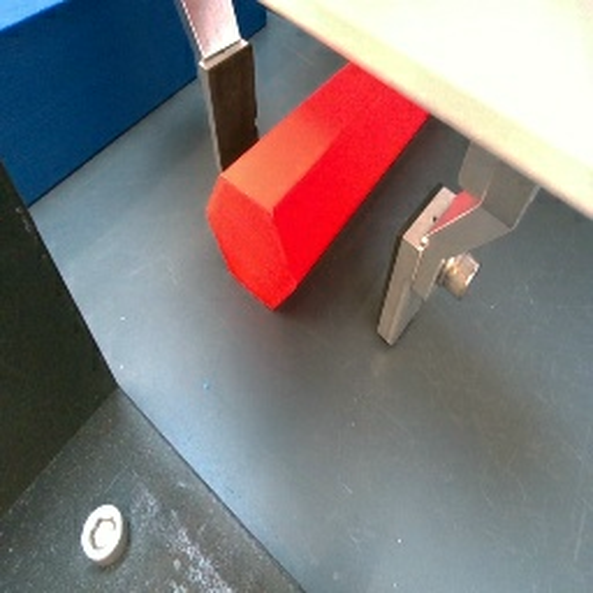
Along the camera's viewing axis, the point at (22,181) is 0.149 m out.
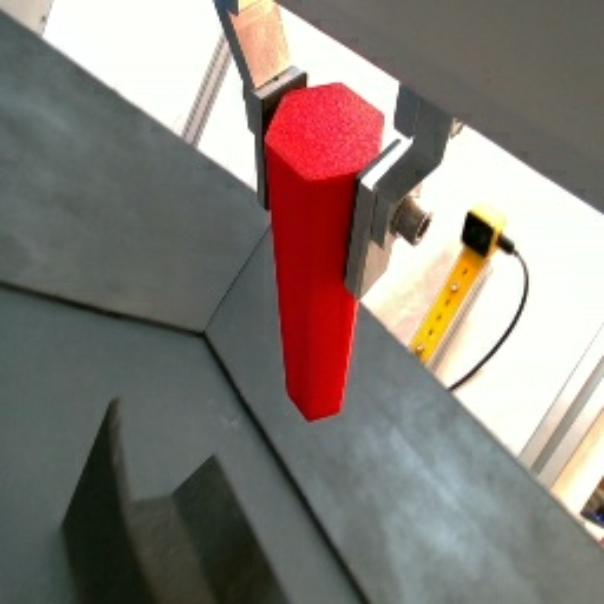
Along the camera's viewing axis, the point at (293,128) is 0.125 m out.
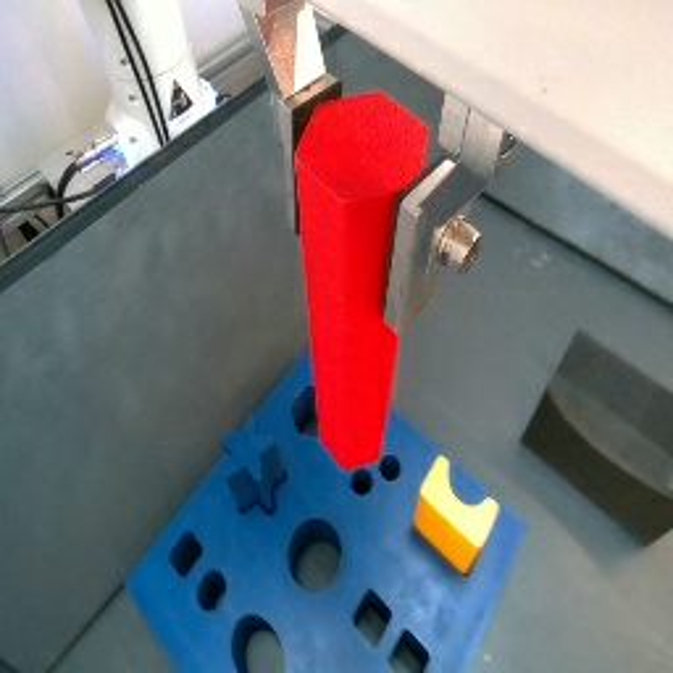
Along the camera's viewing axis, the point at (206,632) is 0.304 m out.
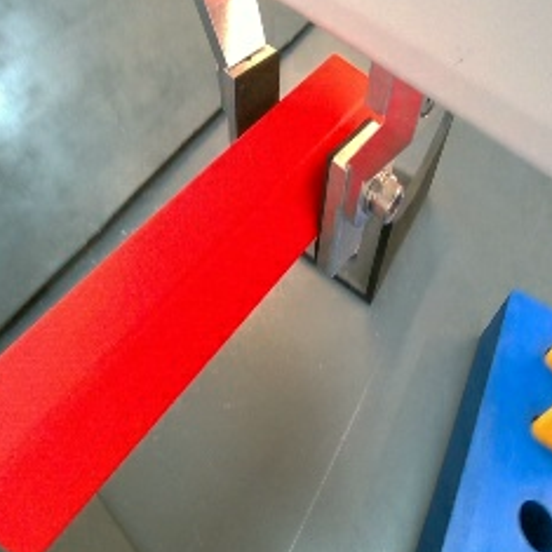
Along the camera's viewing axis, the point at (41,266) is 0.300 m out.
